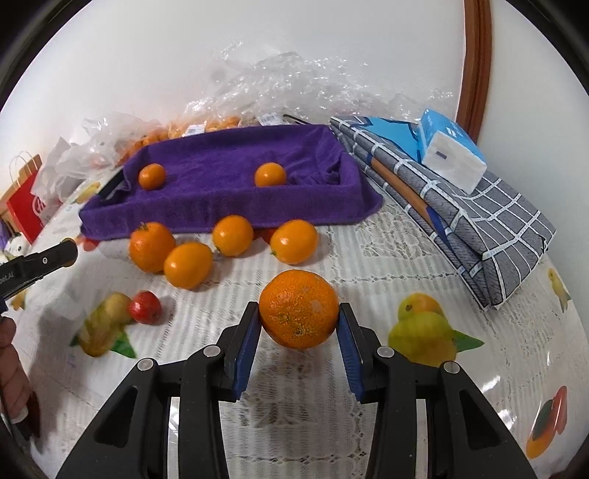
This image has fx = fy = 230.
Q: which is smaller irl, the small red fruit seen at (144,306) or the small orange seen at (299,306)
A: The small red fruit
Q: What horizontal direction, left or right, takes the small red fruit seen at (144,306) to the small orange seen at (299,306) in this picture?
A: Right
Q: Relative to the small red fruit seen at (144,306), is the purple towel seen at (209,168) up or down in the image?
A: Up
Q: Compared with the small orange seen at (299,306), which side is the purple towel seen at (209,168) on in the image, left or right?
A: Left
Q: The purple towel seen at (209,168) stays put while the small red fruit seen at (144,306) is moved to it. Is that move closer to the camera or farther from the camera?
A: Farther
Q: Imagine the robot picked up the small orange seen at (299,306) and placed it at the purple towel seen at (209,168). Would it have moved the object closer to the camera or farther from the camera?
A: Farther
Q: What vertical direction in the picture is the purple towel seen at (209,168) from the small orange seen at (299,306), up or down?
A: Up
